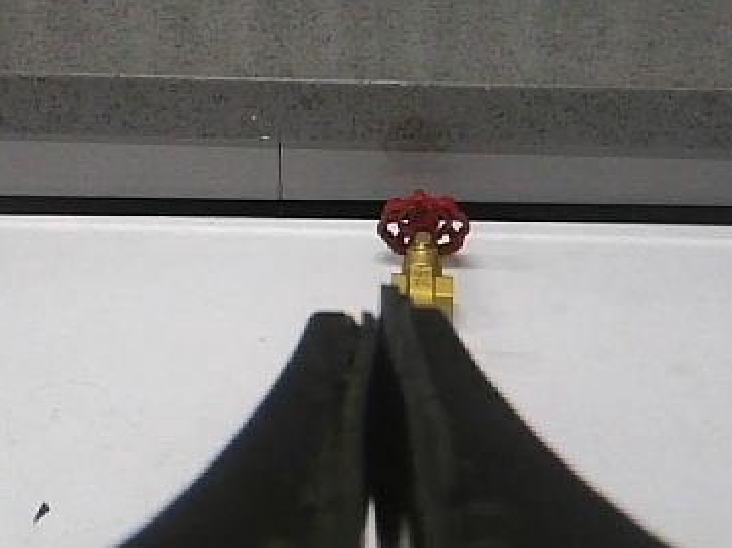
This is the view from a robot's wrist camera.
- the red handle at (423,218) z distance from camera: 0.558 m
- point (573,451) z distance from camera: 0.463 m
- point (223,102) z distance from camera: 0.570 m
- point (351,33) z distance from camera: 0.619 m
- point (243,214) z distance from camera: 0.619 m
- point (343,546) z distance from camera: 0.077 m
